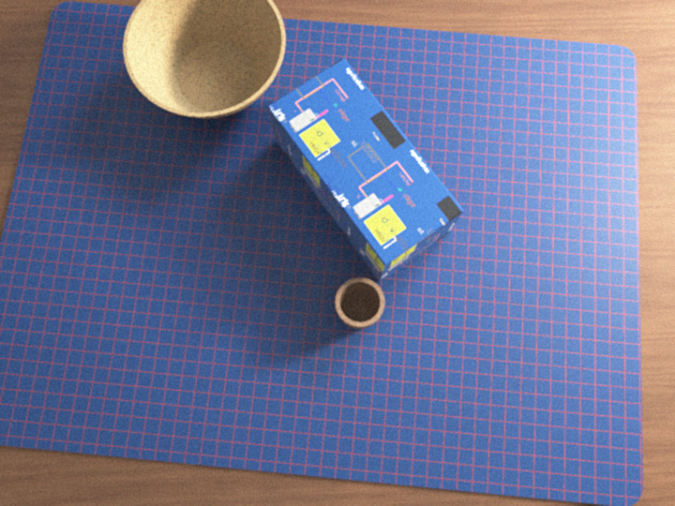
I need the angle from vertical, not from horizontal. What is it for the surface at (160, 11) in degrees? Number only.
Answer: 24
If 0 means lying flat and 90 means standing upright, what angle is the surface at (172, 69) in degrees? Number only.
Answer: 60
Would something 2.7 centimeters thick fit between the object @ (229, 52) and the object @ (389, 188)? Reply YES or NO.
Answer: NO.
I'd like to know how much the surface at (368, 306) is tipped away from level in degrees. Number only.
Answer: 0
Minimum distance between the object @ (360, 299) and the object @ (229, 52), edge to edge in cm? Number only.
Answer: 14.2
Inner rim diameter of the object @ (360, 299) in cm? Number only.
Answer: 2.8
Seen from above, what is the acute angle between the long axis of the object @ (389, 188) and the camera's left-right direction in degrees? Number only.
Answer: 55
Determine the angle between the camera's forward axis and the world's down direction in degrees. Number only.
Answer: 13
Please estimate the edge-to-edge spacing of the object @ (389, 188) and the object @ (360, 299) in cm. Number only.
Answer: 0.8
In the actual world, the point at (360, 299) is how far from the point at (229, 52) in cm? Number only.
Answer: 22.5
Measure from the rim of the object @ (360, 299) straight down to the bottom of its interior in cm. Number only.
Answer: 2.7
